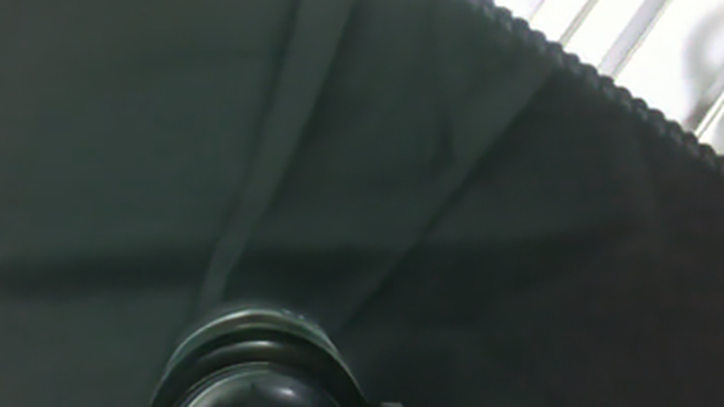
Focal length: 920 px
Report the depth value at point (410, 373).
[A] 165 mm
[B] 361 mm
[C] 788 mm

[B] 361 mm

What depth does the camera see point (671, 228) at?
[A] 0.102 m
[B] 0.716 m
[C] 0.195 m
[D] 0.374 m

[D] 0.374 m

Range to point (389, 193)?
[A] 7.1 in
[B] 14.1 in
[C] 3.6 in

[B] 14.1 in

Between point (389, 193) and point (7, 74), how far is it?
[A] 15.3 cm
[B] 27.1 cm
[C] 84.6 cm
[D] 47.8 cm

[A] 15.3 cm

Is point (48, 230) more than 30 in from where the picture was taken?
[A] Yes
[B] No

[B] No

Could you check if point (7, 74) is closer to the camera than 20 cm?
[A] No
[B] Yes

[A] No

